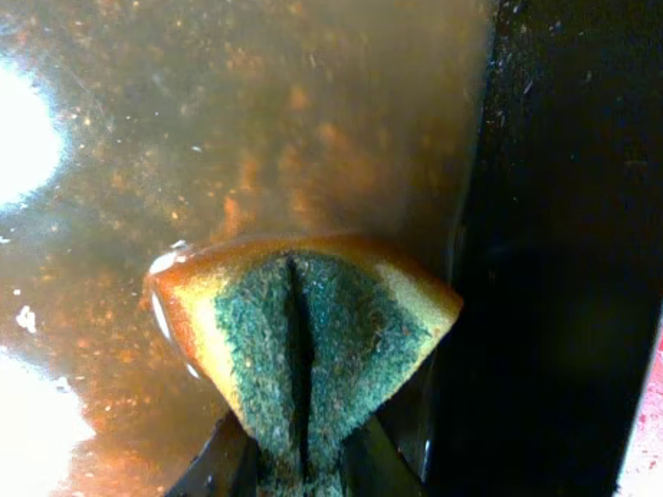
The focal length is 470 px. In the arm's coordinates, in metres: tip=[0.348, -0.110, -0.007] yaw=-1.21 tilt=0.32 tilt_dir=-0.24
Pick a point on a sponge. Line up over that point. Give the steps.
Sponge: at (309, 319)
Where the gripper would land: (299, 404)
Error right in the picture ≈ -0.001 m
Error up in the picture ≈ 0.024 m
Picture right, in the arm's axes = (cos(yaw), sin(yaw)) = (cos(-1.21), sin(-1.21)) = (0.353, -0.936)
Picture up, in the arm's axes = (-sin(yaw), cos(yaw)) = (0.936, 0.353)
Move = error right · picture right + error up · picture up = -0.001 · (0.353, -0.936) + 0.024 · (0.936, 0.353) = (0.022, 0.009) m
Target = tip + move = (0.348, -0.110) + (0.022, 0.009) = (0.370, -0.101) m
Length of the move = √(0.022² + 0.009²) = 0.024 m
Lined up before moving (within 0.02 m)? 0.024 ≥ 0.02, so no
